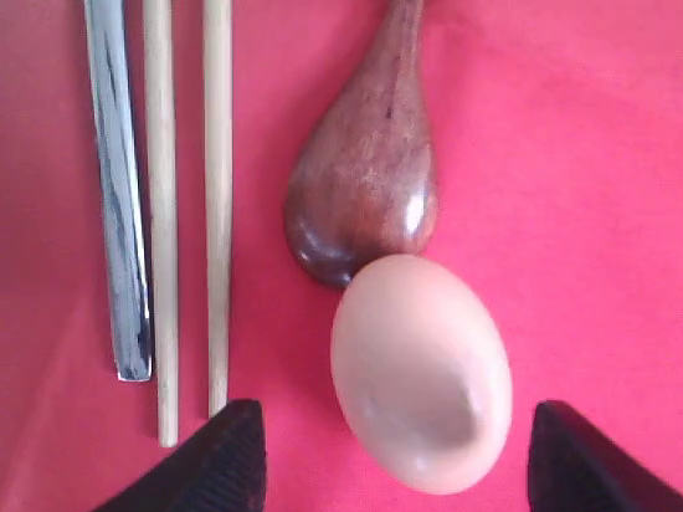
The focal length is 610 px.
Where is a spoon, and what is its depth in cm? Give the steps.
Position in the image: (363, 187)
Edge pixels: (302, 148), (431, 140)
Size in pixels = √((431 - 302)² + (148 - 140)²) = 129 px
Physical size ≈ 3.4 cm
Distance from the camera = focal length · physical size / size in pixels = 610 · 3.4 / 129 = 16.1 cm
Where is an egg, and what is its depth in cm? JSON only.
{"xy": [421, 370], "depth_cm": 13.3}
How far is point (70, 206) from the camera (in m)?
0.170
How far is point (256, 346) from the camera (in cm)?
17.1
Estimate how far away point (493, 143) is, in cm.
16.7
